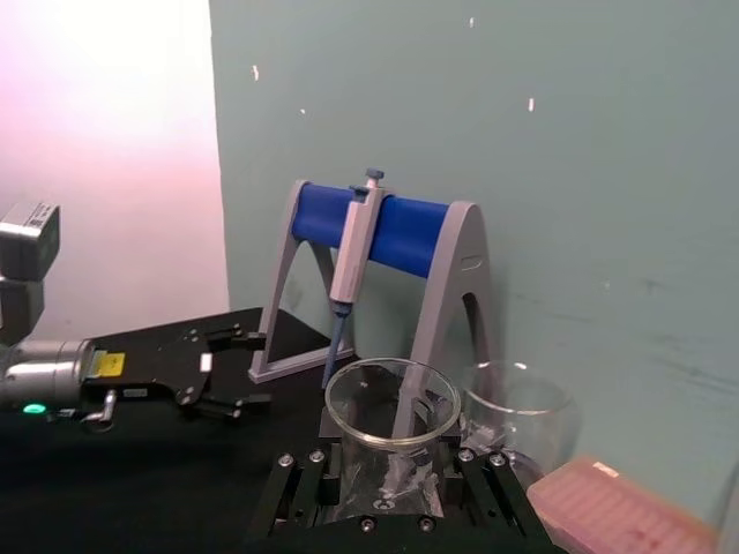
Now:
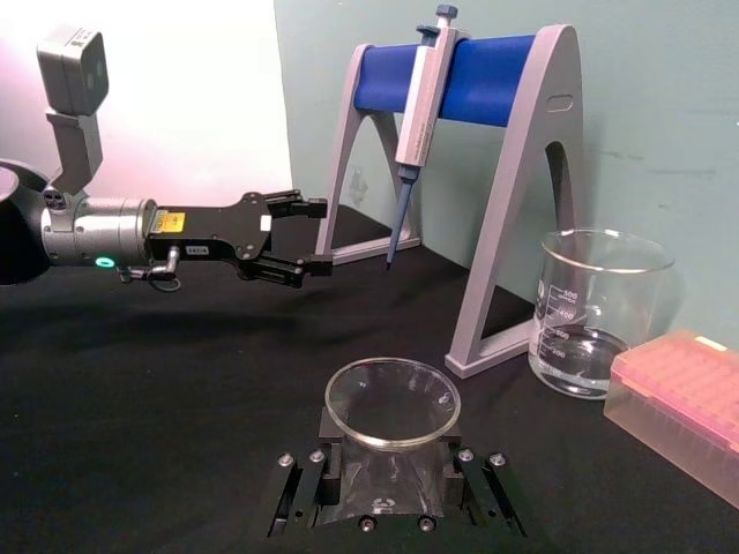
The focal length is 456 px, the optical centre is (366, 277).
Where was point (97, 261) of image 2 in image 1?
[26, 408]
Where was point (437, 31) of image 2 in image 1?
[366, 191]
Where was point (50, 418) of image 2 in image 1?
out of view
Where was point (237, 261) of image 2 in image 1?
[176, 404]
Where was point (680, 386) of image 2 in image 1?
[583, 516]
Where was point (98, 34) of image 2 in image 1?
[56, 208]
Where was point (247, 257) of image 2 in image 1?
[187, 402]
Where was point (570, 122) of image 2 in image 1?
[481, 278]
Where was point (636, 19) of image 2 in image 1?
[527, 192]
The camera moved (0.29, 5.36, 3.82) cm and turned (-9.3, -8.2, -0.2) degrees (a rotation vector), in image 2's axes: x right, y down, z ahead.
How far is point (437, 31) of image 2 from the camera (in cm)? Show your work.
Same point in image 1: (366, 191)
Lens distortion: small
With the camera's turn undone = (366, 191) rotated by (9.3, 8.2, 0.2) degrees = (434, 110)
Parallax in y = 110 - 31 = 79 px
Pixels from centre = 110 - 277 = -167 px
Depth = (focal length * move down - pixels from centre * move ahead) / parallax = (456 * 5.36 - (-167) * 3.82) / 79 = (2444.16 - (-637.94)) / 79 = 3082.1 / 79 = 39.0 cm
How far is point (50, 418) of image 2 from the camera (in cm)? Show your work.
Same point in image 1: out of view, so can't triangulate
Depth ~ 35.6 cm
